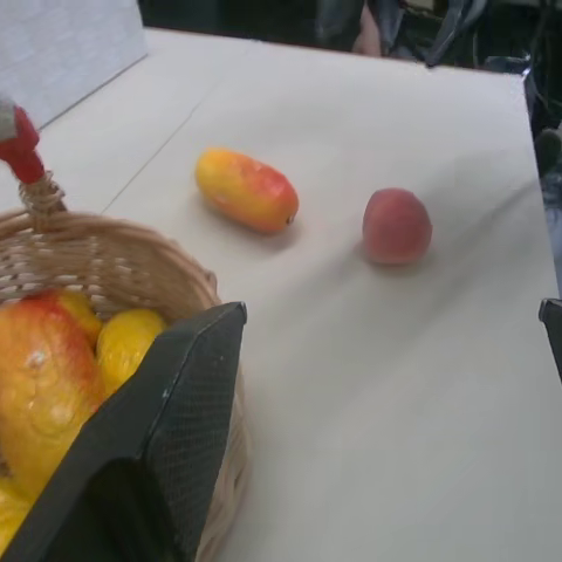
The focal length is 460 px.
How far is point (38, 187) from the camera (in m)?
0.235
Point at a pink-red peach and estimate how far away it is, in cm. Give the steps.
Position in the image: (397, 228)
Edge pixels: (397, 189), (397, 264)
Size in the image = 264 - 189 = 75 px
Actual size ~ 5.7 cm
Depth = focal length * actual size / size in the image = 460 * 5.7 / 75 = 35.0 cm
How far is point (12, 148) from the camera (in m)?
0.212
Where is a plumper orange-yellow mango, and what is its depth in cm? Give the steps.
Position in the image: (244, 187)
Edge pixels: (196, 165), (295, 214)
Size in the image = sqrt((295 - 196)**2 + (214 - 165)**2) = 110 px
Actual size ~ 9.6 cm
Depth = focal length * actual size / size in the image = 460 * 9.6 / 110 = 40.1 cm
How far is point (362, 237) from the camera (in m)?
0.385
